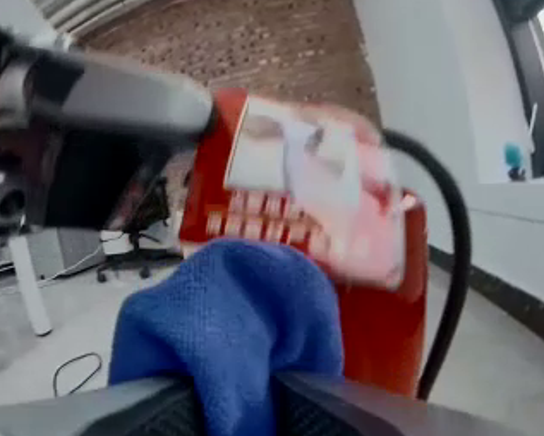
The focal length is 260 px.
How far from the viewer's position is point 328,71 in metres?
1.854

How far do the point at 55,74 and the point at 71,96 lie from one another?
1.2 cm

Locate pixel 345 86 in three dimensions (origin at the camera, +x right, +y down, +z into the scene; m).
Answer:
(0.565, -0.995, 1.847)

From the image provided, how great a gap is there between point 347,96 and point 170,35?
1644mm

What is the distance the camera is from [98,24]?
6.727 ft

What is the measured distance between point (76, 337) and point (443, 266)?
153.7 centimetres

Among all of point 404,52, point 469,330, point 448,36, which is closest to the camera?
point 469,330

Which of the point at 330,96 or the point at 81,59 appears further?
the point at 330,96

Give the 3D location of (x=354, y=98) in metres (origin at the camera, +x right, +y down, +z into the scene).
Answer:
(0.624, -0.898, 1.847)

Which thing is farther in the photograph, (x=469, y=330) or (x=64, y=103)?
(x=469, y=330)

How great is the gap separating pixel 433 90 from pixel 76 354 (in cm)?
167.6

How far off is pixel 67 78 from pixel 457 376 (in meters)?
0.702

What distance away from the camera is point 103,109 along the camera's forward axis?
0.085 meters

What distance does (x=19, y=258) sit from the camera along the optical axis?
0.731 m

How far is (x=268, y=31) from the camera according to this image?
6.173 feet

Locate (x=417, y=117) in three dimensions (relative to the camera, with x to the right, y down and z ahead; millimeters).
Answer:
(729, -505, 1184)

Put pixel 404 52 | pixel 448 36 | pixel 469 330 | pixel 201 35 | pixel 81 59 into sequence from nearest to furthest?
pixel 81 59 < pixel 469 330 < pixel 448 36 < pixel 404 52 < pixel 201 35

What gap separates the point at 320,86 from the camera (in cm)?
187.8

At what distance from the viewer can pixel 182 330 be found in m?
0.084

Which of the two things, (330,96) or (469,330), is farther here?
(330,96)

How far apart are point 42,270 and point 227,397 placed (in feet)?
8.831

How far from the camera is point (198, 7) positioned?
192.9 centimetres

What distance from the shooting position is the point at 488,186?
0.709 metres
